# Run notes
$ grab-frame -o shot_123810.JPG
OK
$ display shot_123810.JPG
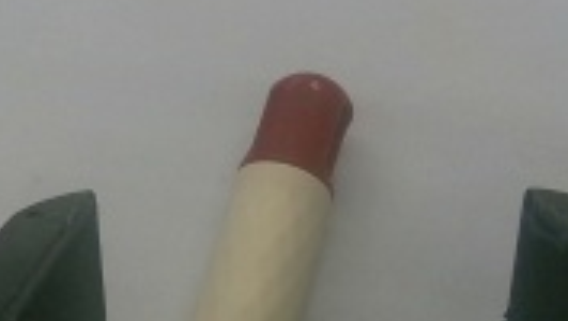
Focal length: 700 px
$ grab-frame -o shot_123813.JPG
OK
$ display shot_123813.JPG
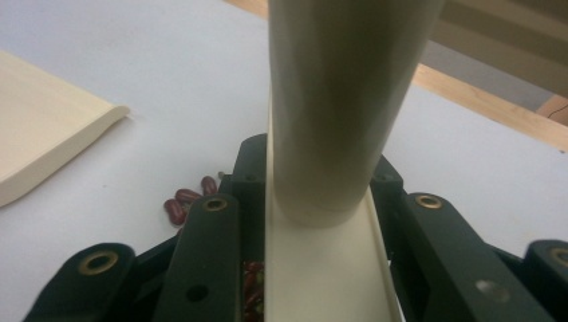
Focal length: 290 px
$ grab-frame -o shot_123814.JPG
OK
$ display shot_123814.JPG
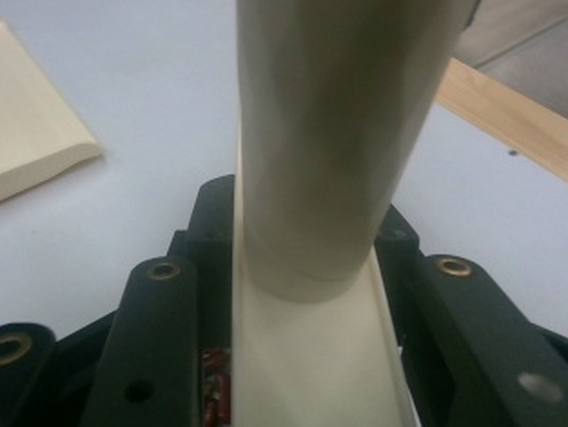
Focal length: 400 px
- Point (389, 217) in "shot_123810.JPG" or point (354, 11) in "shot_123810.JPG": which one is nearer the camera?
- point (389, 217) in "shot_123810.JPG"
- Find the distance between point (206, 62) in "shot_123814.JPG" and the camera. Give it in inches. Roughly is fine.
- 11 in
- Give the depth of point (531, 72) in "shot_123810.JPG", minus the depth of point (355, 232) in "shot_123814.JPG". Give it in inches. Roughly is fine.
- 5 in
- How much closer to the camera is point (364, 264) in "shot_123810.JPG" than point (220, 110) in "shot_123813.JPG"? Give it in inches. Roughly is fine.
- 2 in
